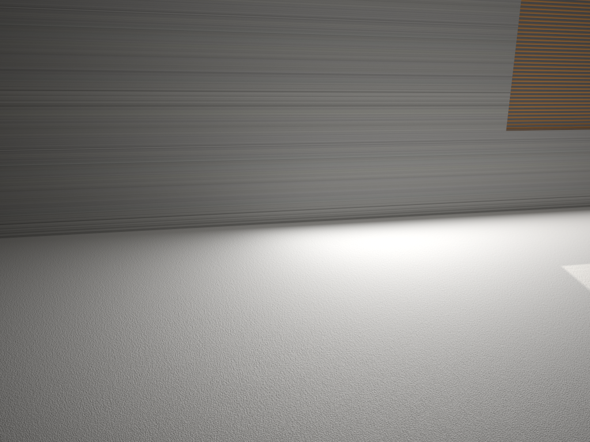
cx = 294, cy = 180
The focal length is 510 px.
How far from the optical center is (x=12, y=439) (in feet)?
5.27

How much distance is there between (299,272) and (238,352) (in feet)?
2.82

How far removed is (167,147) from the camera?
3.45 meters

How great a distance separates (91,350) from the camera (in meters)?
2.10

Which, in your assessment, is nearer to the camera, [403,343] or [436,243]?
[403,343]

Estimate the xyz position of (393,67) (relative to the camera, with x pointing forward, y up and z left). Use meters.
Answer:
(3.68, 0.82, -0.71)

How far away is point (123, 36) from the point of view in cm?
323

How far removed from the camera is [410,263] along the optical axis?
3.06m

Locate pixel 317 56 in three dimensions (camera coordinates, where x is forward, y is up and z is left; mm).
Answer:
(3539, 864, -158)

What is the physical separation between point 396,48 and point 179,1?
5.02ft

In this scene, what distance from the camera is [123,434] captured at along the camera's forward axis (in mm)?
1637

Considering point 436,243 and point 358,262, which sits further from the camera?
point 436,243

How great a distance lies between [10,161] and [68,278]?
3.31 ft

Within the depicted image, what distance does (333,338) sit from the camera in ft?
7.30

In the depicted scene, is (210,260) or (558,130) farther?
(558,130)

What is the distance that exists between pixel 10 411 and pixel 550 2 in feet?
13.9

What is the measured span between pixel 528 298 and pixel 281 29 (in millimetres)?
2238

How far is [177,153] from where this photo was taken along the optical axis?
3480mm

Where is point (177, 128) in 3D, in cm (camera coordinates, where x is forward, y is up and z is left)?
(344, 35, 79)

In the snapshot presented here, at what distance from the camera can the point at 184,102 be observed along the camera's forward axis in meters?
3.41

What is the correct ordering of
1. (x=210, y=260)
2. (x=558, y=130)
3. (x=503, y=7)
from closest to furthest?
(x=210, y=260) → (x=503, y=7) → (x=558, y=130)

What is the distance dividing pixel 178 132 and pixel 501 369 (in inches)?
94.8

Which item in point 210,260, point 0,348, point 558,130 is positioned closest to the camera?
point 0,348
